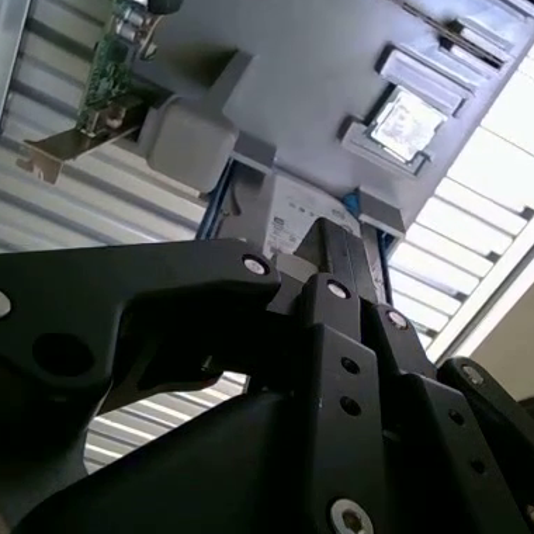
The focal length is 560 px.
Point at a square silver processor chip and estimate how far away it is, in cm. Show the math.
Location: (405, 125)
Opposite edges: (387, 151), (424, 99)
Size in pixels = sqrt((424 - 387)**2 + (151 - 99)**2) = 64 px
True size ~ 3.7 cm
Depth = focal length * true size / size in pixels = 560 * 3.7 / 64 = 32.4 cm
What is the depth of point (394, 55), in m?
0.317
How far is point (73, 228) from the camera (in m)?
0.395
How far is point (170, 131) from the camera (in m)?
0.211
